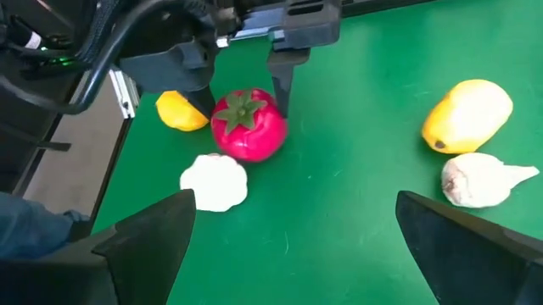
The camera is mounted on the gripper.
**Question:** Let's figure out how wide the tomato seen at (249,128) is. (in inches)
**Answer:** 2.4 in

**Question:** From this vantage point, how far off is the tomato seen at (249,128)? (in inches)
**Answer:** 9.1 in

**Question:** I'm about to grab the small garlic bulb seen at (479,180). How wide is it? (in inches)
**Answer:** 1.4 in

